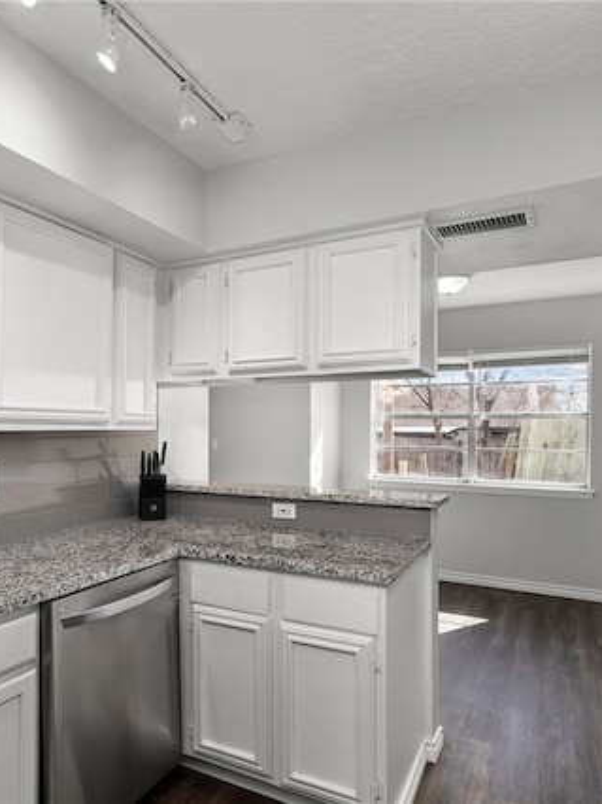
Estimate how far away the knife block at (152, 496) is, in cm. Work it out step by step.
Edges: (152, 474), (152, 520)
Actual span ≈ 22.9 cm
Span in the image = 520 − 474 = 46 px
Focal length ≈ 560 px
Distance = focal length × actual span ÷ span in the image = 560 × 22.9 ÷ 46 = 278.8 cm
